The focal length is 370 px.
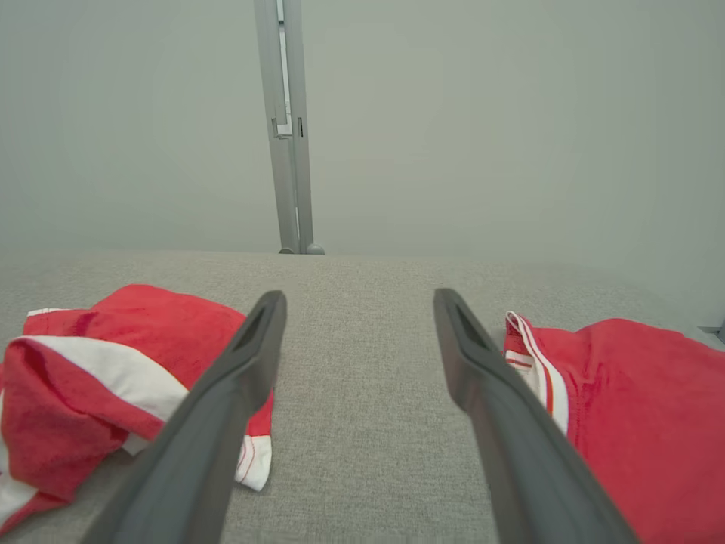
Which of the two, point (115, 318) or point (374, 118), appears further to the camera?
point (374, 118)

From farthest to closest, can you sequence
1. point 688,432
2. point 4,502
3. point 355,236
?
point 355,236 > point 688,432 > point 4,502

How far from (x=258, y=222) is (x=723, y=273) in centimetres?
93.0

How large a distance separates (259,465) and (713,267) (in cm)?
93.3

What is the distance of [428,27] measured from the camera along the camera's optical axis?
547mm

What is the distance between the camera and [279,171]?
0.650 metres

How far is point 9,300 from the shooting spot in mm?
354

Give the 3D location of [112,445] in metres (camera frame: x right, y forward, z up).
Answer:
(-0.131, 0.187, -0.091)

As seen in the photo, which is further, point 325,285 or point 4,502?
point 325,285

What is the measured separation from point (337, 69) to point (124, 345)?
528mm

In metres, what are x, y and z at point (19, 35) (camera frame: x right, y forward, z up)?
(-0.566, 0.558, 0.391)

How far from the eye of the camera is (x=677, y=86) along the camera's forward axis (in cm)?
57.9

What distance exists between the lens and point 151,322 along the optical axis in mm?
219

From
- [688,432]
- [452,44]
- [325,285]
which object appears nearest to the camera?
[688,432]

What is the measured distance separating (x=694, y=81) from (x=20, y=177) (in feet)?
3.934

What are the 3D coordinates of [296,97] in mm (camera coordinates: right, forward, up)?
(-107, 595, 283)

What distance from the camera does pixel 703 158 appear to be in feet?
2.073

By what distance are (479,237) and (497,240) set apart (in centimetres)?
3.4

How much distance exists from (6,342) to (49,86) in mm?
535

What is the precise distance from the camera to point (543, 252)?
72.0 cm

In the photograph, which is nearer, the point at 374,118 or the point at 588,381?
the point at 588,381

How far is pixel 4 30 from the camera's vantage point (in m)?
0.555

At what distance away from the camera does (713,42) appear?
0.548m
